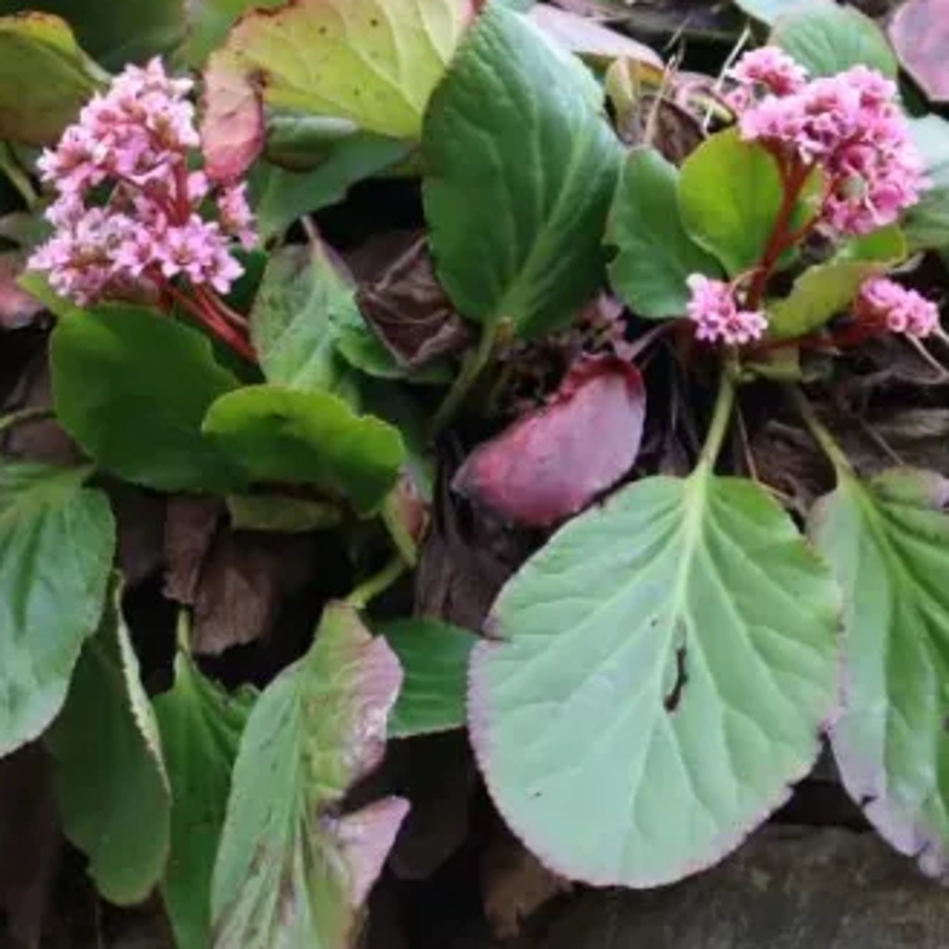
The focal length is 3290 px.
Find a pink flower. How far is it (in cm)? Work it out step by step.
Pixel: (139, 200)
Opposite edges: (131, 67), (145, 298)
Size in pixels = √((145 - 131)² + (298 - 67)²) = 231 px
Physical size ≈ 9.0 cm
Distance = focal length · physical size / size in pixels = 3290 · 9.0 / 231 = 128.2 cm
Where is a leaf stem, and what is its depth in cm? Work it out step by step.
Pixel: (719, 422)
Opposite edges: (705, 471), (728, 367)
Size in pixels = √((728 - 705)² + (471 - 367)²) = 107 px
Physical size ≈ 4.3 cm
Distance = focal length · physical size / size in pixels = 3290 · 4.3 / 107 = 132.2 cm
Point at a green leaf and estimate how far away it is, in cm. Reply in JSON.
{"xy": [304, 829], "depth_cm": 120.1}
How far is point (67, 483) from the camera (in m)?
1.34
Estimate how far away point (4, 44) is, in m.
1.34
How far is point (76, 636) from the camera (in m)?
1.28
